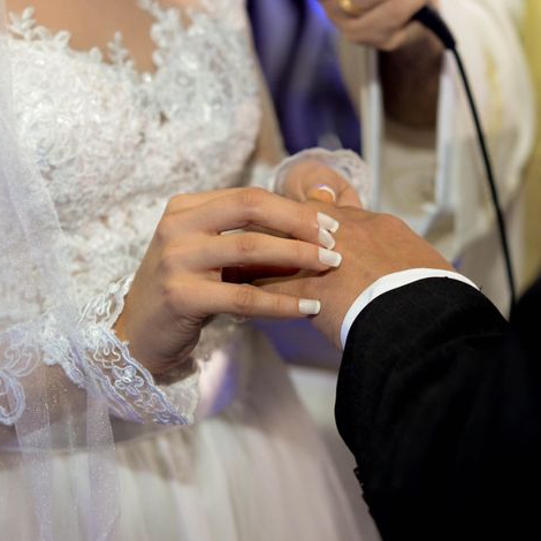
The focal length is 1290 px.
Input: Please verify whether the lens is less than 370 mm from the white shirt cuff. (Y/N)
Output: N.
Input: depth from camera for the spot at x=464, y=375
Output: 684 mm.
Input: What is the depth value of the spot at x=161, y=398?
Output: 849 mm.
Input: Let me know the depth of the spot at x=223, y=89.
Output: 1033 mm.
Input: How far does the spot at x=477, y=465 lie from the point of view of this shot?
Output: 657 mm.
Input: how far away is the spot at x=223, y=89 from the white shirt cuff at x=393, y=286
Output: 329 mm.
